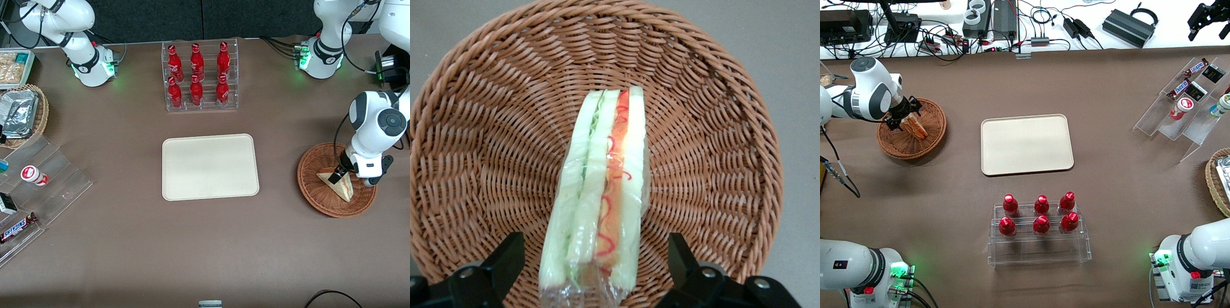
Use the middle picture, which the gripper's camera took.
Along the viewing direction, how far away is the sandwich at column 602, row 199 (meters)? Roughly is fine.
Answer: 0.14 m
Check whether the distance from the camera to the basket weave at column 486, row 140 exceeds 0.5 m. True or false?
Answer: False
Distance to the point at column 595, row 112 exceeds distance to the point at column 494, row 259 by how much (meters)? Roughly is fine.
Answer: 0.07 m
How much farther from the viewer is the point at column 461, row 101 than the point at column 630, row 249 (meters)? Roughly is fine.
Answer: 0.07 m
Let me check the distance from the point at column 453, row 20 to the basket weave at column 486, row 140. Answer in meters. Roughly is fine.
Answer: 0.11 m
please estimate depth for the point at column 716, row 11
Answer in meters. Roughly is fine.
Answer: 0.23 m
